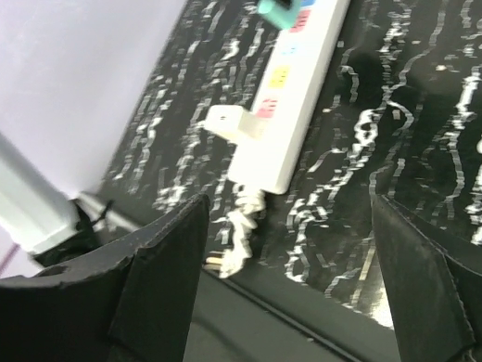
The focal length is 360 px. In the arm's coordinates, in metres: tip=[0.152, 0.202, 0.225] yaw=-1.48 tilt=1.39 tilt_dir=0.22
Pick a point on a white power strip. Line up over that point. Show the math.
White power strip: pixel (268, 135)
Where the gripper would land: (442, 275)
Offset right in the picture: about -0.163 m
Offset up in the picture: about 0.177 m
Picture right, in the arm's axes = (cos(yaw), sin(yaw)) = (cos(-1.48), sin(-1.48)) = (0.091, -0.996)
Picture up, in the arm's axes = (-sin(yaw), cos(yaw)) = (0.996, 0.091)
Move = offset right * picture right + offset up * picture up = -0.163 * (0.091, -0.996) + 0.177 * (0.996, 0.091) = (0.161, 0.178) m
Goal = tip + move = (0.152, 0.202) + (0.161, 0.178) = (0.313, 0.380) m
Length of the move = sqrt(0.161^2 + 0.178^2) = 0.240 m
Lined up before moving (within 0.02 m)? 0.240 >= 0.02, so no
